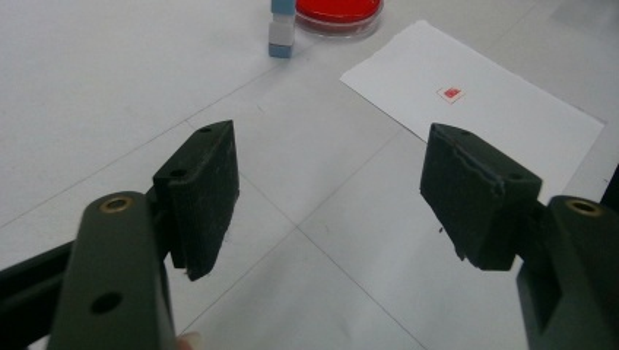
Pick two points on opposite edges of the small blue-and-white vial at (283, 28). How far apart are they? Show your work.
True size ≈ 1.6 cm
Endpoints: (269, 28), (293, 29)
Size in pixels = √((293 − 269)² + (29 − 28)²) = 24 px
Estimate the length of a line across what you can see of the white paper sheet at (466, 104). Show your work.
True size ≈ 14.7 cm
Endpoints: (375, 52), (576, 168)
Size in pixels = √((576 − 375)² + (168 − 52)²) = 232 px
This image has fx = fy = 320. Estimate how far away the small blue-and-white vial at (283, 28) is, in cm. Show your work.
Depth = focal length × true size ÷ size in pixels = 320 × 1.6 ÷ 24 = 21.3 cm
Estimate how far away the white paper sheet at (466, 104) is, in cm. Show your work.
Depth = focal length × true size ÷ size in pixels = 320 × 14.7 ÷ 232 = 20.3 cm
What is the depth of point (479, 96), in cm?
21.5
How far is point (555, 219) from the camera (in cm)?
6.6
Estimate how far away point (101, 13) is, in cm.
22.8
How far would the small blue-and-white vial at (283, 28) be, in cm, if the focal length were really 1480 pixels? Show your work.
Depth = focal length × true size ÷ size in pixels = 1480 × 1.6 ÷ 24 = 98.7 cm
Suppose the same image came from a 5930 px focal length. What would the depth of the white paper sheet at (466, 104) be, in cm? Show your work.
Depth = focal length × true size ÷ size in pixels = 5930 × 14.7 ÷ 232 = 375.7 cm
